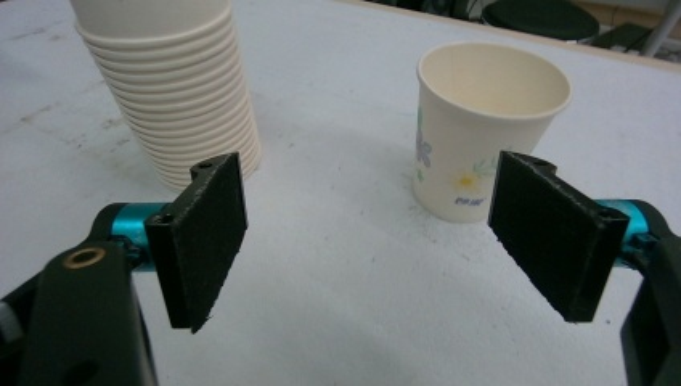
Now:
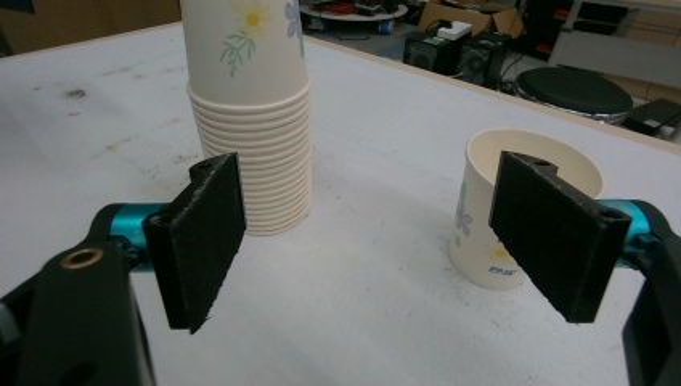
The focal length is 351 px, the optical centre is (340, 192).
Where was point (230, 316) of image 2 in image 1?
hidden
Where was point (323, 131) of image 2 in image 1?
[272, 77]
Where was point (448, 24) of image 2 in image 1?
out of view
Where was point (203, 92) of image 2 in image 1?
[93, 26]
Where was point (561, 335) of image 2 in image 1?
hidden
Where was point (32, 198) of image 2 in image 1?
out of view
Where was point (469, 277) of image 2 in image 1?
[436, 213]
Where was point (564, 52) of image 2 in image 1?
out of view
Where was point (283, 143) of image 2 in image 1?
[208, 84]
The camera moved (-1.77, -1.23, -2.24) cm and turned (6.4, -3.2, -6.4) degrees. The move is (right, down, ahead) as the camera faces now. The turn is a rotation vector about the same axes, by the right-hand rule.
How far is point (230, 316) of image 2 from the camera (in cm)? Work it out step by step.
Match in image 1: hidden, so can't triangulate
Depth ≈ 19.9 cm
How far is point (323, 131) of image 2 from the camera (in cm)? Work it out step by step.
Match in image 1: (272, 77)
Lens distortion: small
Without the rotation = (272, 77) rotated by (-6.4, 3.2, 6.4) degrees = (304, 114)
Shift in x = 304 − 323 = -19 px
Pixels from centre = 304 − 340 = -36 px
Depth = (focal length × move right − pixels from centre × move ahead) / shift = (351 × (-1.77) − (-36) × (-2.24)) / (-19) = (-621.27 − 80.64) / (-19) = -701.91 / (-19) = 36.9 cm
